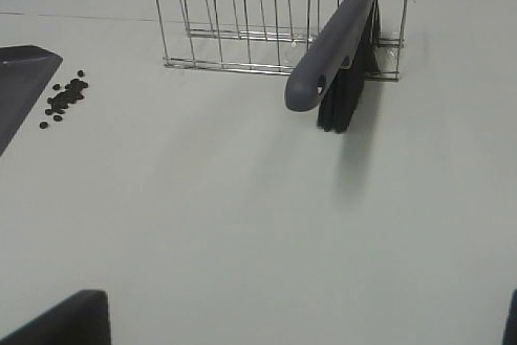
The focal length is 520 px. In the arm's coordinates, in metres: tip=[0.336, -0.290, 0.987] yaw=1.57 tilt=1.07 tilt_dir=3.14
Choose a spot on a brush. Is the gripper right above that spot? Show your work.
Brush: at (334, 44)
Spot straight below the gripper: below the image
Offset right in the image ≈ 0.032 m
Offset up in the image ≈ 0.349 m
Image right, in the arm's axes = (cos(yaw), sin(yaw)) = (cos(1.57), sin(1.57)) = (0.001, 1.000)
Image up, in the arm's axes = (-sin(yaw), cos(yaw)) = (-1.000, 0.001)
Move = offset right × image right + offset up × image up = 0.032 × (0.001, 1.000) + 0.349 × (-1.000, 0.001) = (-0.349, 0.032) m
New position = tip + move = (0.336, -0.290) + (-0.349, 0.032) = (-0.013, -0.258) m
Distance to move = √((-0.349)² + 0.032²) = 0.350 m
Lined up (within 0.02 m)? 0.350 ≥ 0.02, so no
